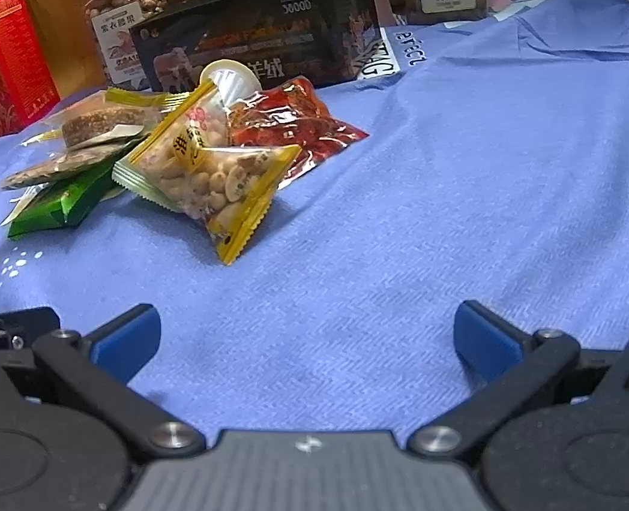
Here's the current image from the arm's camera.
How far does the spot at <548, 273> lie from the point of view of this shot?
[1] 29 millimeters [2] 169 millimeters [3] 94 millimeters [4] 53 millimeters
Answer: 2
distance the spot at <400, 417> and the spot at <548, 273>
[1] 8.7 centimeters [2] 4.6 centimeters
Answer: 1
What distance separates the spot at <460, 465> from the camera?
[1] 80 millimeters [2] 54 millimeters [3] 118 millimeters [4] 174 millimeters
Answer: 2
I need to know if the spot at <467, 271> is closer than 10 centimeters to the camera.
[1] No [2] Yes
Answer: 1
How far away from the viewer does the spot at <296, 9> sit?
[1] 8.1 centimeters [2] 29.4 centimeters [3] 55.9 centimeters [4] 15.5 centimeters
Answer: 2
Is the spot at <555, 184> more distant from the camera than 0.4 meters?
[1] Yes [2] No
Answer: 2
